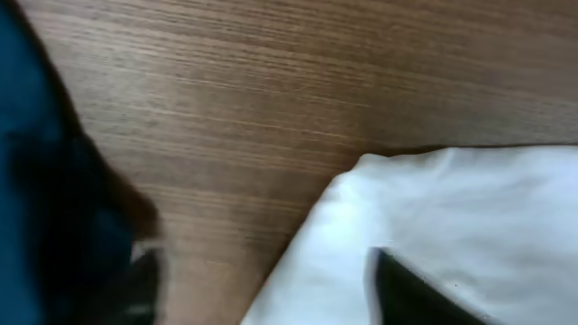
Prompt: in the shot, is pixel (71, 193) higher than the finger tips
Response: Yes.

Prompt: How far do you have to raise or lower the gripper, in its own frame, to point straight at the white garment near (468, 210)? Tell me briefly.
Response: It's 1.0 inches down.

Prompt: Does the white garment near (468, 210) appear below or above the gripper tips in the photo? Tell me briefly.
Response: The white garment near (468, 210) appears above the gripper tips in the photo.

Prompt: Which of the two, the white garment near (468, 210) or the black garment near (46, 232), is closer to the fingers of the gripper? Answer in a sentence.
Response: Of the white garment near (468, 210) and the black garment near (46, 232), the one with less distance to the fingertips is the black garment.

